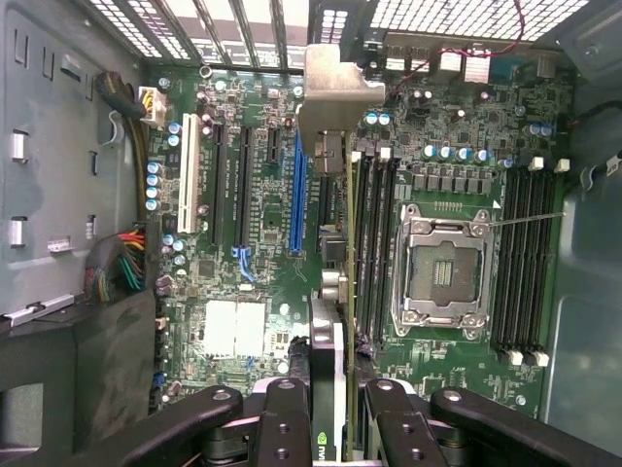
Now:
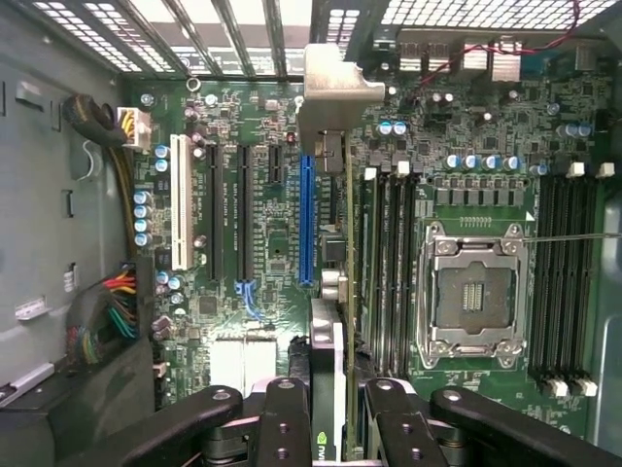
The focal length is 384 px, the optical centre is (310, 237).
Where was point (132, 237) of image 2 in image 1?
[143, 202]
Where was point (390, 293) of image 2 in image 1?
[369, 265]
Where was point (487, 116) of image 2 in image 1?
[461, 113]
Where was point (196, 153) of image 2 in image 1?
[205, 131]
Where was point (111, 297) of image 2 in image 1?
[124, 248]
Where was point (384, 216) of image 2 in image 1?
[367, 196]
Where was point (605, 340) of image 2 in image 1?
[559, 317]
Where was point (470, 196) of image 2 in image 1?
[444, 182]
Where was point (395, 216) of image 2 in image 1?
[376, 197]
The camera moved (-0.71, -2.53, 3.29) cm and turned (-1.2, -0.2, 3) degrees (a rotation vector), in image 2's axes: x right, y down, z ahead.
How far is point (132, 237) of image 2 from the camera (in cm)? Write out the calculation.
Same point in image 1: (143, 202)
Lens distortion: small
With the camera's turn undone = (143, 202) rotated by (1.2, 0.2, -3) degrees = (142, 203)
Shift in y = 203 - 237 = -34 px
Pixels from centre = 203 - 237 = -34 px
Depth = (focal length × move down - pixels from centre × move ahead) / shift = (384 × (-2.53) - (-34) × 3.29) / (-34) = (-971.52 - (-111.86)) / (-34) = -859.66 / (-34) = 25.3 cm
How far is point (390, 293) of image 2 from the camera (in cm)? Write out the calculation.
Same point in image 1: (369, 265)
Lens distortion: small
With the camera's turn undone = (369, 265) rotated by (1.2, 0.2, -3) degrees = (371, 254)
Shift in y = 254 - 293 = -39 px
Pixels from centre = 254 - 237 = 17 px
Depth = (focal length × move down - pixels from centre × move ahead) / shift = (384 × (-2.53) - 17 × 3.29) / (-39) = (-971.52 - 55.93) / (-39) = -1027.45 / (-39) = 26.3 cm
